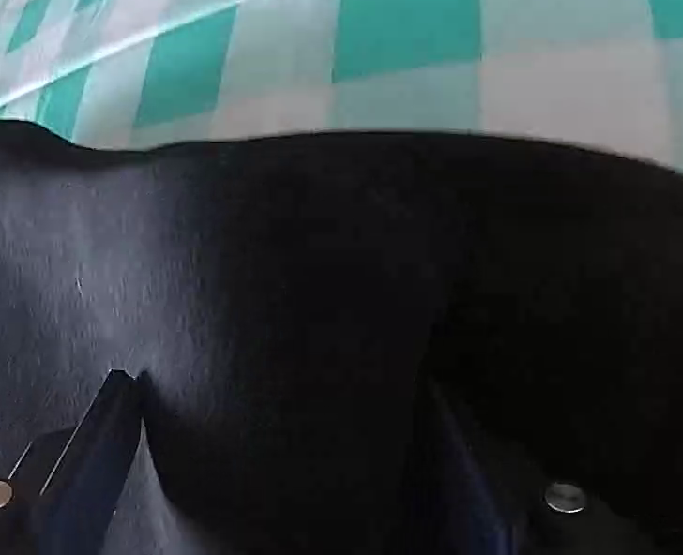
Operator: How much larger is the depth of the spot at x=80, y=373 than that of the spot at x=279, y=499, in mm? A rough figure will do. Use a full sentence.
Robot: How much farther the spot at x=80, y=373 is than the spot at x=279, y=499 from the camera: 34 mm.
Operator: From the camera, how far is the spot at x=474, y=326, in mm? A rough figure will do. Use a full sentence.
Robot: From the viewpoint of this photo, the spot at x=474, y=326 is 117 mm away.
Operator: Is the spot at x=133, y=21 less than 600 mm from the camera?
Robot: yes
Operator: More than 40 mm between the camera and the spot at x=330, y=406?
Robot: yes
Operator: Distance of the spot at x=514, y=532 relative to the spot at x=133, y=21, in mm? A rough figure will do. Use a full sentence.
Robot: Taking depth into account, the spot at x=133, y=21 and the spot at x=514, y=532 are 314 mm apart.
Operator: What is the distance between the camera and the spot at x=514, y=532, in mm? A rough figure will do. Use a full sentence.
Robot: Relative to the camera, the spot at x=514, y=532 sits at a depth of 72 mm.
